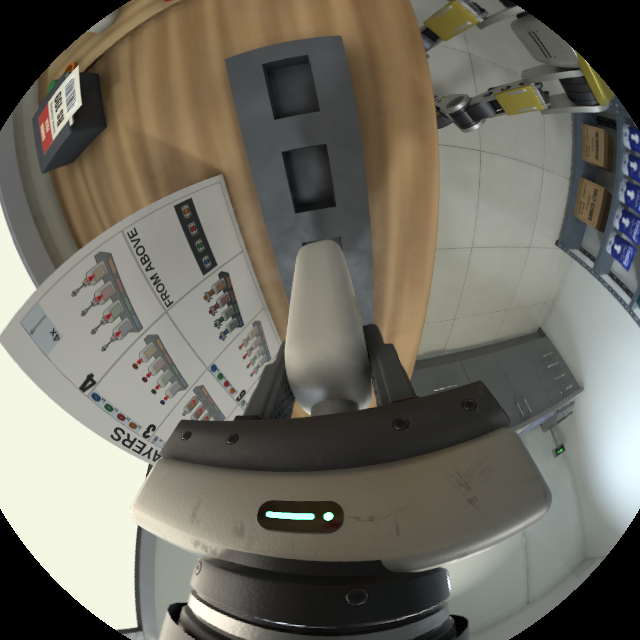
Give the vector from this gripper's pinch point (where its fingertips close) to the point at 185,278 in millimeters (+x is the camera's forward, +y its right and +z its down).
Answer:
(65, -158, -63)

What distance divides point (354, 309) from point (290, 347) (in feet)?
0.138

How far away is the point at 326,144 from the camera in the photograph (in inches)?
7.03

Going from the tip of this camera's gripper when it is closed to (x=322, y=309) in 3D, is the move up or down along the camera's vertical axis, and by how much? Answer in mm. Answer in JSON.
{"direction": "up", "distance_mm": 22}

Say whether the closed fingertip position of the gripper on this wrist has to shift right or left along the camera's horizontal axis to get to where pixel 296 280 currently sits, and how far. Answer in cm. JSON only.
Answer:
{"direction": "left", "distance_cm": 2.4}

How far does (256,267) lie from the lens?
1.027 feet

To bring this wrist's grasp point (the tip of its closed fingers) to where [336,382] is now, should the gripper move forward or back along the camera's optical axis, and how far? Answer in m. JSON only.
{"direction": "back", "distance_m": 0.052}

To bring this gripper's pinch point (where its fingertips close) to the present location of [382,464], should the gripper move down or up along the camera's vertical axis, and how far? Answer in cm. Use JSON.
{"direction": "down", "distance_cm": 1.7}

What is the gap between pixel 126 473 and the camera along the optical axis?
0.874ft

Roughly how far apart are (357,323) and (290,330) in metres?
0.035

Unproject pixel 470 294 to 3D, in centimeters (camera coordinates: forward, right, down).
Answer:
(135.8, 108.6, -18.4)

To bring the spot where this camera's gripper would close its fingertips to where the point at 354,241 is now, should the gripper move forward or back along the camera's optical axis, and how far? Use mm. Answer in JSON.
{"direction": "forward", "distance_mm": 103}

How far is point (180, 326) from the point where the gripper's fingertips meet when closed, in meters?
0.183

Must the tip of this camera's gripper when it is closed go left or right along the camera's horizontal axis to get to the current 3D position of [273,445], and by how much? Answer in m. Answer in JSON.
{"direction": "left", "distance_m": 0.021}

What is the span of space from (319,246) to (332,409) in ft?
0.429

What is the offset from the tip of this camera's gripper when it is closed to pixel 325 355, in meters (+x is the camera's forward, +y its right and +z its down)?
(-0.052, -0.005, -0.001)

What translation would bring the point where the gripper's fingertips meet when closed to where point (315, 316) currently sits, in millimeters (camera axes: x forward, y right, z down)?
(-36, -10, -19)

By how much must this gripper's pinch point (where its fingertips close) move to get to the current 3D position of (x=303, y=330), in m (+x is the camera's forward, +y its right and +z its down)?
(-0.041, -0.016, -0.012)

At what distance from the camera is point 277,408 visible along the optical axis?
3.64 inches

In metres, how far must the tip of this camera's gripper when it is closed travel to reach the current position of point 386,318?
0.260
